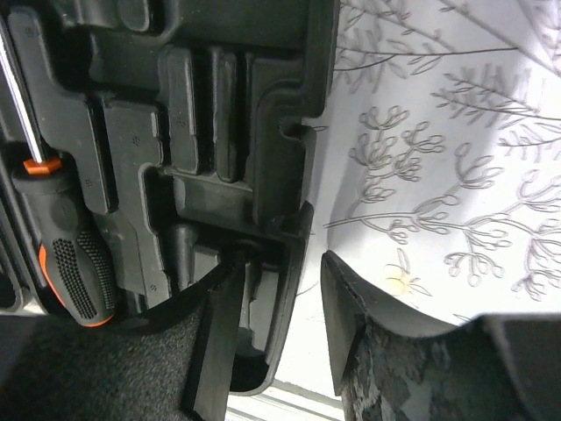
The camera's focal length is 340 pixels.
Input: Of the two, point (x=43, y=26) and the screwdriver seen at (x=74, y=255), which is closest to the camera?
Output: Closer: point (x=43, y=26)
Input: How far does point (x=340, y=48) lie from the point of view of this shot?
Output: I'd say 4.5 in.
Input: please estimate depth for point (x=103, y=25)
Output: Approximately 4.3 in.
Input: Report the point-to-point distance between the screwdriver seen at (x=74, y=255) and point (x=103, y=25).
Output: Straight line: 3.7 in.
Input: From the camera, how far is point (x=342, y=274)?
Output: Approximately 4.3 in.
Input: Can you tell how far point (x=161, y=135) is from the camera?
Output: That's 4.6 in.
